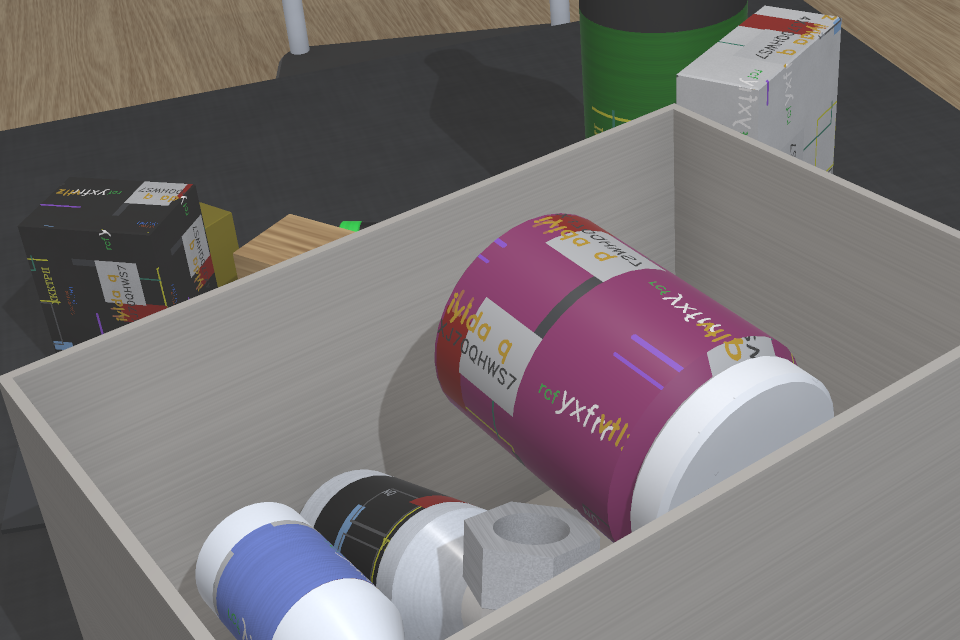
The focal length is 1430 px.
Depth-wise, of the box at (115, 254) and the jar at (614, 373), the nearer is the jar.
The estimated depth of the nut at (518, 564) from the camera is 0.437 metres.
Comparing the spot at (417, 187) with the spot at (706, 305), the object at greater depth is the spot at (417, 187).
As far as I can tell, the spot at (331, 69) is 1.107 metres from the camera.
From where the picture was taken, the spot at (601, 523) is about 0.453 metres away.
